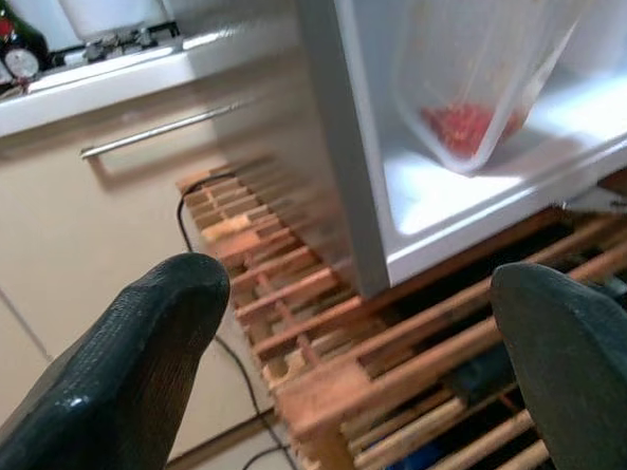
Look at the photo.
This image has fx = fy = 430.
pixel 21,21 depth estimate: 84.4 cm
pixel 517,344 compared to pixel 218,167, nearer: pixel 517,344
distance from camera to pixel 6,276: 61.3 cm
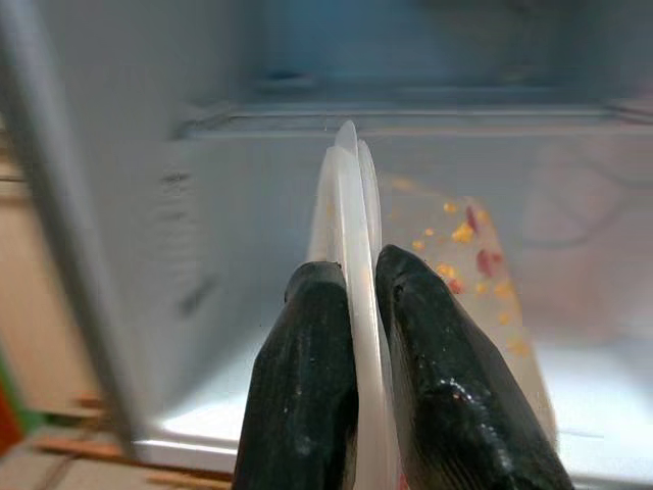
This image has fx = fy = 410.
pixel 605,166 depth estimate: 32.1 cm
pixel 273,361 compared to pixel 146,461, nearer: pixel 273,361
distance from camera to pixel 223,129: 30.1 cm
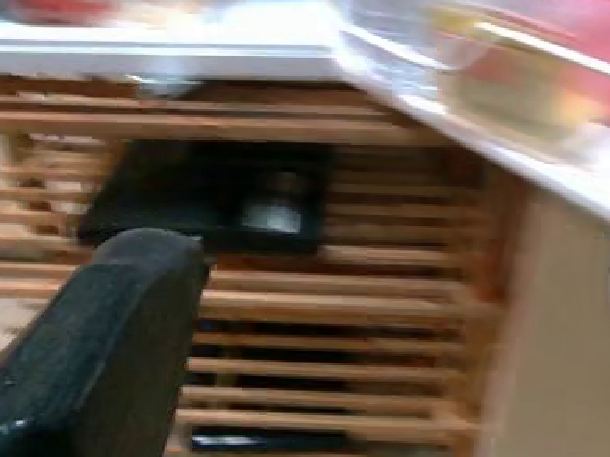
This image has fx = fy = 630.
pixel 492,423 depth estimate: 67.3 cm
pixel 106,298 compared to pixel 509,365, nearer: pixel 106,298
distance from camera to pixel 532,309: 53.6 cm
